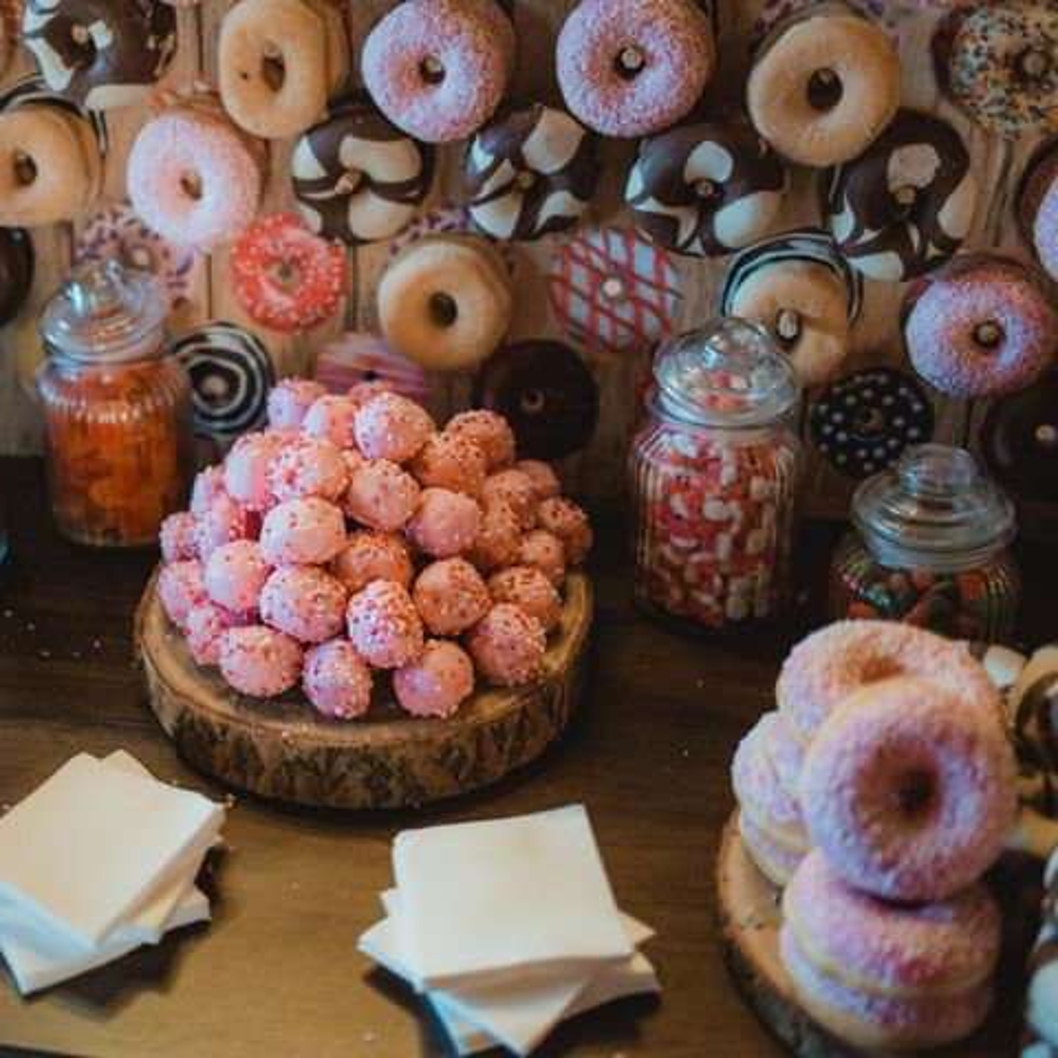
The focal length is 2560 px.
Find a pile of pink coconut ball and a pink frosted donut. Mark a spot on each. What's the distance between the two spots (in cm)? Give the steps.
Pile of pink coconut ball: pixel (369, 556), depth ≈ 134.3 cm
Pink frosted donut: pixel (871, 664), depth ≈ 119.1 cm
Offset across the image ≈ 23.8 cm
Depth offset = 134.3 - 119.1 = 15.2 cm
Total distance = sqrt(offset across the image^2 + depth offset^2) = sqrt(23.8^2 + 15.2^2) = 28.2 cm
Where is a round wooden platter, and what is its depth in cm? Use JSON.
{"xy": [371, 739], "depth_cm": 132.8}
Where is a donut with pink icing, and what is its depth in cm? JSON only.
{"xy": [909, 790], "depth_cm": 116.1}
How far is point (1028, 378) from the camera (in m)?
1.47
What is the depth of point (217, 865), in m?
1.31
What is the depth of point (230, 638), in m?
1.35
